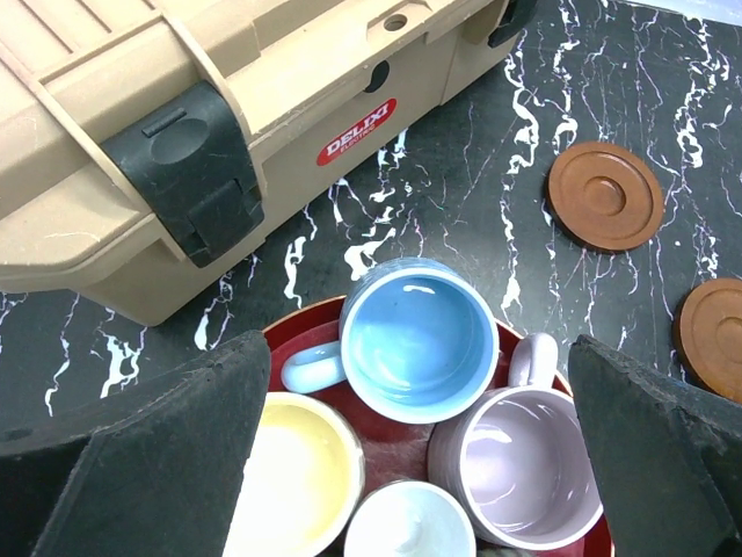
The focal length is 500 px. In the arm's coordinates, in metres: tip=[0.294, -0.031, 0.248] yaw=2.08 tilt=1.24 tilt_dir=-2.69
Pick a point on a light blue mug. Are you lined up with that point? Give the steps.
Light blue mug: at (412, 354)
Going straight down, the gripper lands at: (380, 404)
Gap right in the picture ≈ 0.024 m
Gap up in the picture ≈ 0.041 m
Picture right, in the arm's axes = (cos(yaw), sin(yaw)) = (cos(2.08), sin(2.08)) = (-0.487, 0.873)
Picture up, in the arm's axes = (-sin(yaw), cos(yaw)) = (-0.873, -0.487)
Move = gap right * picture right + gap up * picture up = 0.024 * (-0.487, 0.873) + 0.041 * (-0.873, -0.487) = (-0.047, 0.001) m
New position = tip + move = (0.294, -0.031) + (-0.047, 0.001) = (0.247, -0.030) m
Length of the move = sqrt((-0.047)^2 + 0.001^2) = 0.047 m
Lined up (within 0.02 m)? 0.047 >= 0.02, so no
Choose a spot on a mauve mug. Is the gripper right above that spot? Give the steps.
Mauve mug: at (508, 453)
Going straight down, the gripper lands at: (380, 404)
Gap right in the picture ≈ 0.094 m
Gap up in the picture ≈ -0.024 m
Picture right, in the arm's axes = (cos(yaw), sin(yaw)) = (cos(2.08), sin(2.08)) = (-0.487, 0.873)
Picture up, in the arm's axes = (-sin(yaw), cos(yaw)) = (-0.873, -0.487)
Move = gap right * picture right + gap up * picture up = 0.094 * (-0.487, 0.873) + (-0.024) * (-0.873, -0.487) = (-0.025, 0.094) m
New position = tip + move = (0.294, -0.031) + (-0.025, 0.094) = (0.269, 0.063) m
Length of the move = sqrt((-0.025)^2 + 0.094^2) = 0.097 m
Lined up (within 0.02 m)? 0.097 >= 0.02, so no
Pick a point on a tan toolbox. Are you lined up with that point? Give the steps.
Tan toolbox: at (157, 121)
Going straight down, the gripper lands at: (380, 404)
Gap right in the picture ≈ -0.100 m
Gap up in the picture ≈ 0.092 m
Picture right, in the arm's axes = (cos(yaw), sin(yaw)) = (cos(2.08), sin(2.08)) = (-0.487, 0.873)
Picture up, in the arm's axes = (-sin(yaw), cos(yaw)) = (-0.873, -0.487)
Move = gap right * picture right + gap up * picture up = -0.100 * (-0.487, 0.873) + 0.092 * (-0.873, -0.487) = (-0.032, -0.132) m
New position = tip + move = (0.294, -0.031) + (-0.032, -0.132) = (0.262, -0.163) m
Length of the move = sqrt((-0.032)^2 + (-0.132)^2) = 0.136 m
Lined up (within 0.02 m)? 0.136 >= 0.02, so no
